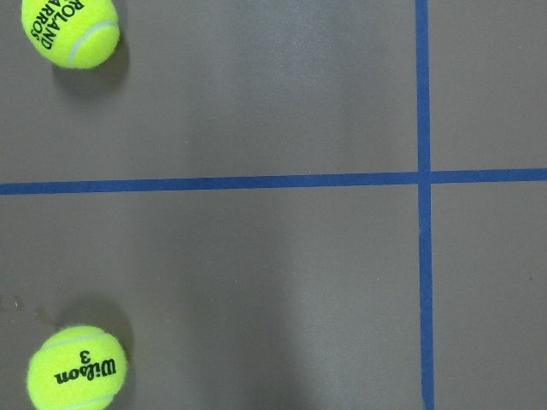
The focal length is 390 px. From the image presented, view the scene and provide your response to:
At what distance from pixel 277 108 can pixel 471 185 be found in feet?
0.564

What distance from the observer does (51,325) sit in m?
0.347

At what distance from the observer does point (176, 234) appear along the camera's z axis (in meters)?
0.339

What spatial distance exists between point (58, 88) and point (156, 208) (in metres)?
0.137

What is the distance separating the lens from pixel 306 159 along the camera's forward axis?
0.331 metres

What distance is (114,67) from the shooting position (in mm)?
340

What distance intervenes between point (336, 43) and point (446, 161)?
0.438 ft

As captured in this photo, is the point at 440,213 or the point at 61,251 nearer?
the point at 440,213

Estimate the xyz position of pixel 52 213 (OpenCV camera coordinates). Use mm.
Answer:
(-194, 8, 345)

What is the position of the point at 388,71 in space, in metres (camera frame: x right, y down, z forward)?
(0.095, -0.109, 0.325)

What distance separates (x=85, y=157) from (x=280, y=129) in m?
0.171

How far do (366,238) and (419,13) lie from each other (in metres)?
0.191

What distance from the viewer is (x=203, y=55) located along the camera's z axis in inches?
13.19

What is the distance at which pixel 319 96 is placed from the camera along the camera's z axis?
329 mm

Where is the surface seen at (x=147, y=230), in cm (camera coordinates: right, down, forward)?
(-10.9, 2.3, 34.1)

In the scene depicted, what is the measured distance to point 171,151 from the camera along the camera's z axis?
0.338 m

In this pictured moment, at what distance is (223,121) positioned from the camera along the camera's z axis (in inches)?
13.19

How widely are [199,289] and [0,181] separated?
201 millimetres

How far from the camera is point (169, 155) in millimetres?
338

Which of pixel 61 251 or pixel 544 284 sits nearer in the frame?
pixel 544 284
